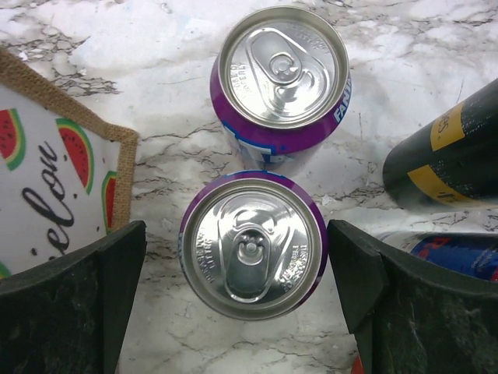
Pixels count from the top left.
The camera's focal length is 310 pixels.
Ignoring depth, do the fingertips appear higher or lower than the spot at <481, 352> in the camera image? Higher
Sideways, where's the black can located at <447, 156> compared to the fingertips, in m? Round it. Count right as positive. 0.10
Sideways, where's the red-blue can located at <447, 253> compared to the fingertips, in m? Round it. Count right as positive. 0.10
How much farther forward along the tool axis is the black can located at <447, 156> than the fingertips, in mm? 20
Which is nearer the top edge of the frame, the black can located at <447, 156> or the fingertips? The black can located at <447, 156>
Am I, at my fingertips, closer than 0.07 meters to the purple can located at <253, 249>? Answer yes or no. Yes
